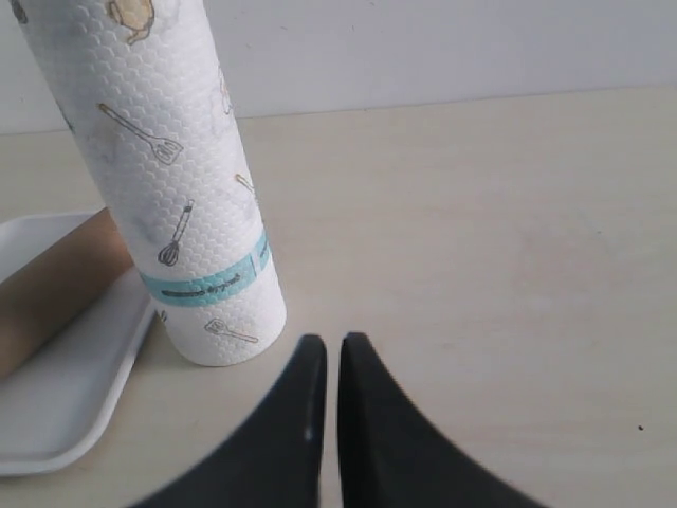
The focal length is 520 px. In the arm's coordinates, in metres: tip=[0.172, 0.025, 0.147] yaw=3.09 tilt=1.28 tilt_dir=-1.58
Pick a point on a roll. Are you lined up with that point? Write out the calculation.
Roll: at (130, 68)
Spot straight below the gripper: below the picture
Error right in the picture ≈ -0.085 m
Error up in the picture ≈ 0.147 m
Picture right, in the arm's axes = (cos(yaw), sin(yaw)) = (cos(3.09), sin(3.09)) = (-0.999, 0.052)
Picture up, in the arm's axes = (-sin(yaw), cos(yaw)) = (-0.052, -0.999)
Move = error right × picture right + error up × picture up = -0.085 × (-0.999, 0.052) + 0.147 × (-0.052, -0.999) = (0.077, -0.151) m
Goal = tip + move = (0.172, 0.025) + (0.077, -0.151) = (0.249, -0.126) m
Length of the move = √(0.077² + (-0.151)²) = 0.169 m
Lined up (within 0.02 m)? 0.169 ≥ 0.02, so no
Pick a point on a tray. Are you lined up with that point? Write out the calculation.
Tray: at (59, 399)
Spot straight below the gripper: below the picture
Error right in the picture ≈ -0.196 m
Error up in the picture ≈ 0.127 m
Picture right, in the arm's axes = (cos(yaw), sin(yaw)) = (cos(3.09), sin(3.09)) = (-0.999, 0.052)
Picture up, in the arm's axes = (-sin(yaw), cos(yaw)) = (-0.052, -0.999)
Move = error right × picture right + error up × picture up = -0.196 × (-0.999, 0.052) + 0.127 × (-0.052, -0.999) = (0.189, -0.137) m
Goal = tip + move = (0.172, 0.025) + (0.189, -0.137) = (0.361, -0.112) m
Length of the move = √(0.189² + (-0.137)²) = 0.233 m
Lined up (within 0.02 m)? 0.233 ≥ 0.02, so no
